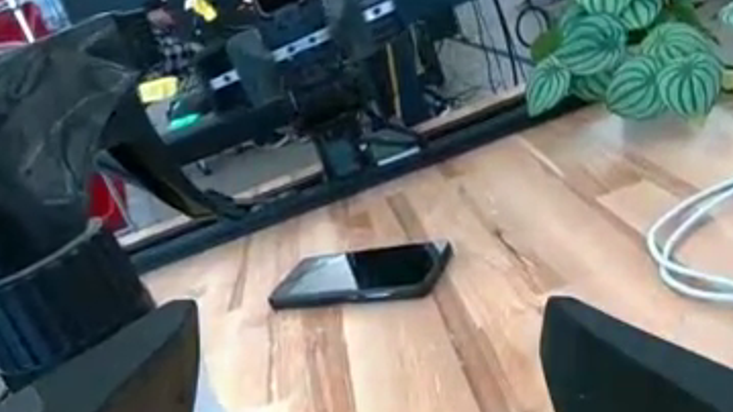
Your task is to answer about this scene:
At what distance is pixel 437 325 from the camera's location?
0.45 meters

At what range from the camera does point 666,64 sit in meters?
0.59

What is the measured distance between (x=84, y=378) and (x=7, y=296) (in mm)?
52

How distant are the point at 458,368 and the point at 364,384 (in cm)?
6.1

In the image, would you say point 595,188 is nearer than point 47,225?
No

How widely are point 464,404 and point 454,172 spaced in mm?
368

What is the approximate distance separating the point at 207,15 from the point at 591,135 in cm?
38.4

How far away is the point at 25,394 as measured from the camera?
67mm

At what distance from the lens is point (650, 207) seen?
0.50 metres

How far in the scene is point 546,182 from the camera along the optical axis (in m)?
0.60

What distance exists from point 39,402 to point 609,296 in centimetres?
39.8

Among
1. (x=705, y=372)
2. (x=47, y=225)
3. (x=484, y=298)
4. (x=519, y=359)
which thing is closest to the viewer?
(x=705, y=372)

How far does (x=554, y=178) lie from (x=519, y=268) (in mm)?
150

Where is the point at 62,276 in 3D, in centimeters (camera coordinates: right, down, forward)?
(-5.5, 1.3, 11.6)

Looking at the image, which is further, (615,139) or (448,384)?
(615,139)

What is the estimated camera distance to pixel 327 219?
709mm

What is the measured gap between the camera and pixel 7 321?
0.11 metres

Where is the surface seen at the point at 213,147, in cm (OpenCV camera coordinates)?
(-27.1, -10.2, 115.6)

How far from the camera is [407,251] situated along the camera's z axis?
21.98 inches

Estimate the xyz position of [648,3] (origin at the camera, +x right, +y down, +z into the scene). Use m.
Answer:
(0.258, -0.187, 0.632)

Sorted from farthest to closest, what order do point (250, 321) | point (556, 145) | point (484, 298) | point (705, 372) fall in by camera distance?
point (556, 145) → point (250, 321) → point (484, 298) → point (705, 372)

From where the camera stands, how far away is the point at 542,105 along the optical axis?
2.204ft
